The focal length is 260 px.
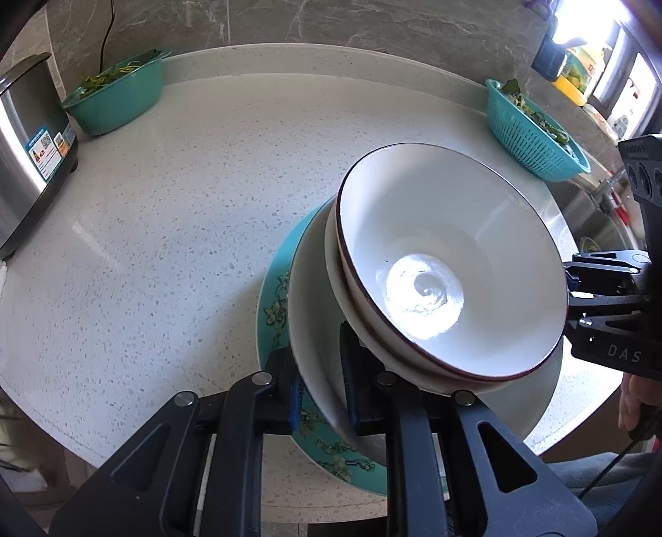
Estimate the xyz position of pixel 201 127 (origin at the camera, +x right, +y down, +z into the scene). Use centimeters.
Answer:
(-14.3, -16.3, 24.2)

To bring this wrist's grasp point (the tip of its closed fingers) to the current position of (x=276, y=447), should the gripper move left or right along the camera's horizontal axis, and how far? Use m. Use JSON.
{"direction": "left", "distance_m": 0.027}

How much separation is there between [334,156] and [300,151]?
0.034 metres

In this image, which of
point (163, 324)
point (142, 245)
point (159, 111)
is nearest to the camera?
point (163, 324)

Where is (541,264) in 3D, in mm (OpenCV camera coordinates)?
(106, -1, 91)

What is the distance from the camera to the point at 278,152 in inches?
8.87

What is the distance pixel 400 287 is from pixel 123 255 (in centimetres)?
20.4

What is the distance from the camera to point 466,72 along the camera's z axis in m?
0.307

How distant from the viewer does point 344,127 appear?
0.258m

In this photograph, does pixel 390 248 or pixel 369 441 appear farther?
pixel 390 248

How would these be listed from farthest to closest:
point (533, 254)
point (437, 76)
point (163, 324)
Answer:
point (437, 76) > point (163, 324) > point (533, 254)

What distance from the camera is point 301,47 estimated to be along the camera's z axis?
292 millimetres

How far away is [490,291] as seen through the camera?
0.368 feet

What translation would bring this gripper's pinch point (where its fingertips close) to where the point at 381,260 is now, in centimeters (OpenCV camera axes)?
(2.7, -3.7, -1.5)

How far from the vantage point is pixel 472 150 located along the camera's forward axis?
27.9cm

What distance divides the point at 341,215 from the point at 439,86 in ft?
1.479

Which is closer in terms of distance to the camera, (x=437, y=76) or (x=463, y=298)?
(x=463, y=298)

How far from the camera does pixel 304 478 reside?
0.358ft

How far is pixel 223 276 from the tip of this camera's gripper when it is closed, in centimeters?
7.9

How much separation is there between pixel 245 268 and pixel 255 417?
0.388 feet

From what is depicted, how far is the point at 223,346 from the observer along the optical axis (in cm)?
14.1

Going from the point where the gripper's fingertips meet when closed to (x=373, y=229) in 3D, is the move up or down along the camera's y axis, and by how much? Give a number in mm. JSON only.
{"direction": "up", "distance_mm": 51}

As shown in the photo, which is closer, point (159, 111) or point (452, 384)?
point (452, 384)

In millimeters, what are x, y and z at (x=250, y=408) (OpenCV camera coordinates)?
(-21, 41, 63)

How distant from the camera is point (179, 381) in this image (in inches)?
4.99

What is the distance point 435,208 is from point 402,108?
27.9 cm

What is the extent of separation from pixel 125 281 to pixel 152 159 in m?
0.146
